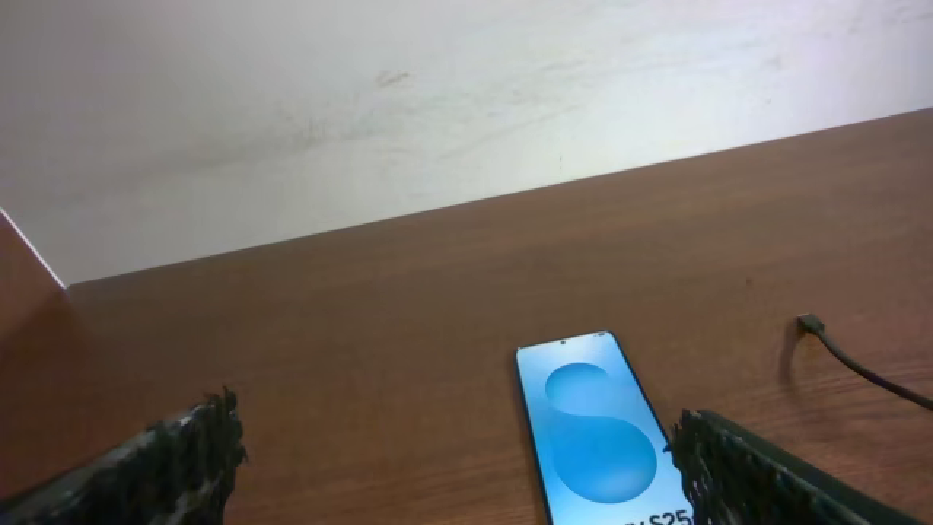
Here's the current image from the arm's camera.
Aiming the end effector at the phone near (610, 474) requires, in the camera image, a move down.
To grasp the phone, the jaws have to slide right.
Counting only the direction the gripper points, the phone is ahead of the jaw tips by 0.110 m.
